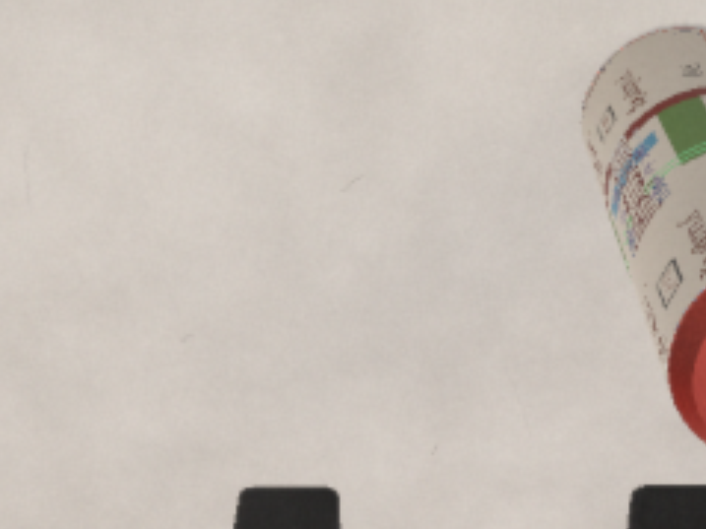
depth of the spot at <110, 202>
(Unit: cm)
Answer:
38.0 cm.
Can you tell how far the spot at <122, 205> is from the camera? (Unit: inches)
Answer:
15.0 in.
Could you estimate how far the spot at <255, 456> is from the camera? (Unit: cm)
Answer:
42.6 cm.
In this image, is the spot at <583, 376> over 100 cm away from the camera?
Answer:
No.
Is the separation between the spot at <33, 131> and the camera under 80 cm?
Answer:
Yes.
